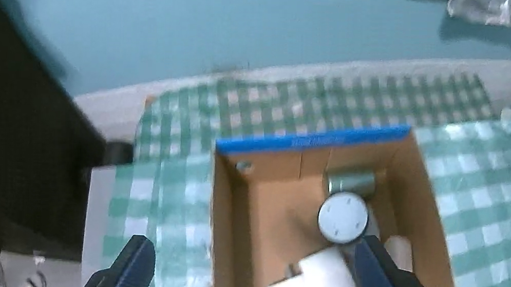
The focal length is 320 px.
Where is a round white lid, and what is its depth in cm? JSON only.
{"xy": [342, 216], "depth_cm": 34.5}
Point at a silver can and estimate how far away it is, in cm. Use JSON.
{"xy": [350, 183], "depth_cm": 37.5}
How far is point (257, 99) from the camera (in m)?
0.922
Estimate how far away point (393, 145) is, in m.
0.360
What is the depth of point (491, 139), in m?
0.431
